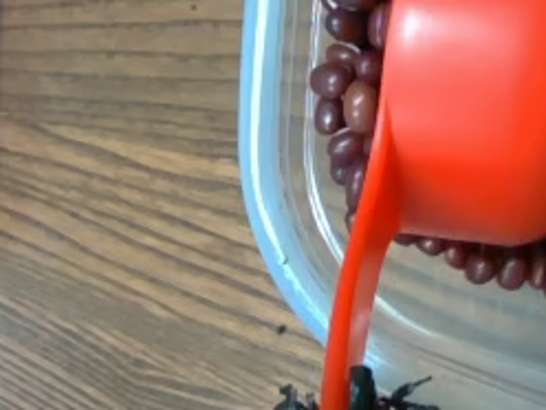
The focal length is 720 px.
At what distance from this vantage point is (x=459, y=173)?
3.95 inches

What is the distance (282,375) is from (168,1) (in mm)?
121

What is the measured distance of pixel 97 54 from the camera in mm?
250

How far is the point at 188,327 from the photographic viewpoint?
235 millimetres

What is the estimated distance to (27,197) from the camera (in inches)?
10.98

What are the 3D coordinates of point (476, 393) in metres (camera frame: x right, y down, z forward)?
(0.052, 0.047, 0.178)

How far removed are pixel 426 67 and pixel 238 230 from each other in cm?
12.9

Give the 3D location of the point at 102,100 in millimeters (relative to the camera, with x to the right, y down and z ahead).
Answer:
(-57, -36, 251)

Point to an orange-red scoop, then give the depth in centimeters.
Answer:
(505, 51), 9.5 centimeters

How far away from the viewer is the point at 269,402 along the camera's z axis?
0.714 feet

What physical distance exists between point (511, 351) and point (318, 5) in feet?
0.330

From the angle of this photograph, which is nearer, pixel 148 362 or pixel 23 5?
pixel 148 362

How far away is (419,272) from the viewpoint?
184 mm

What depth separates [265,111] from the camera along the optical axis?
0.118 m

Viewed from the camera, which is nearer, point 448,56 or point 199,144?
point 448,56

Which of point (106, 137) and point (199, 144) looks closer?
point (199, 144)

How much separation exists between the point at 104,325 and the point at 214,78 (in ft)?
0.322

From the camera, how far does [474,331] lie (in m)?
0.176
